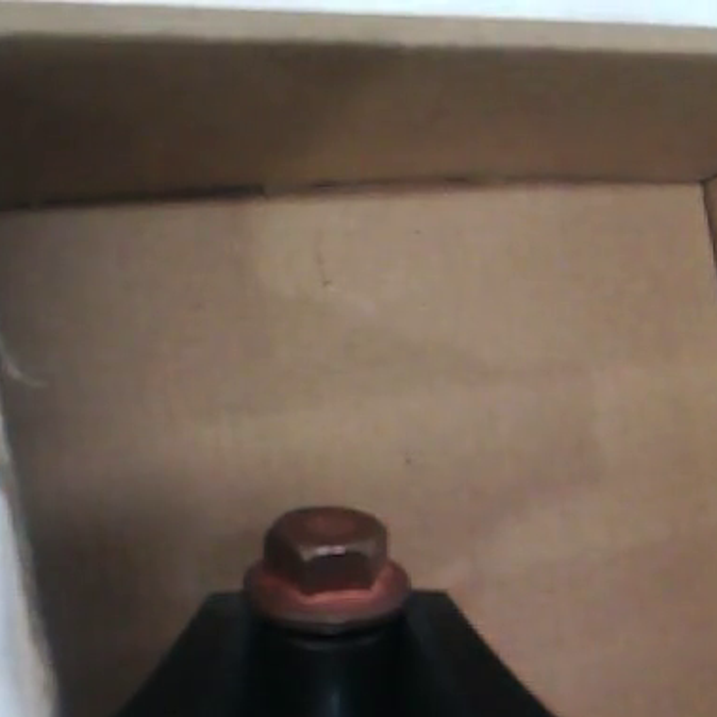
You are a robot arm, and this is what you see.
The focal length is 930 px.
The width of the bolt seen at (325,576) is 1.8 centimetres.
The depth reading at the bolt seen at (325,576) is 10.3 centimetres.
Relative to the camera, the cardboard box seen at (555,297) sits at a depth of 17.7 centimetres.
